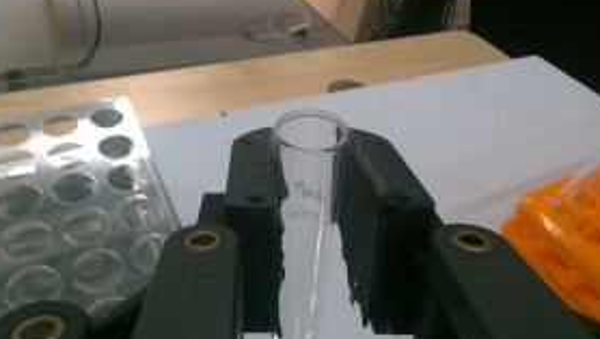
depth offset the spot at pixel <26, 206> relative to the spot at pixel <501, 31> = -1159 mm
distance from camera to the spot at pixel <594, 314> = 284 mm
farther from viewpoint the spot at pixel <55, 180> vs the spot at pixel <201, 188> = The spot at pixel <201, 188>
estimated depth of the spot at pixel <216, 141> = 357 mm
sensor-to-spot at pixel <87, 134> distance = 232 mm
